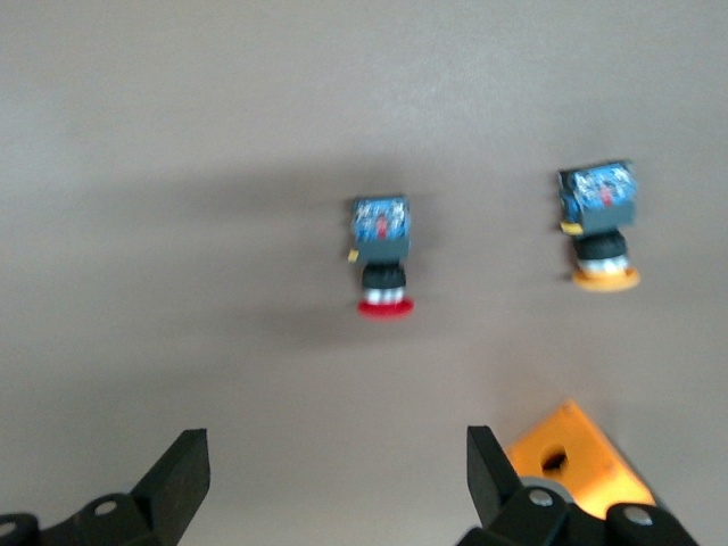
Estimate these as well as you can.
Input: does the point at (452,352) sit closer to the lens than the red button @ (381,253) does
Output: No
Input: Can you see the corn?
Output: No
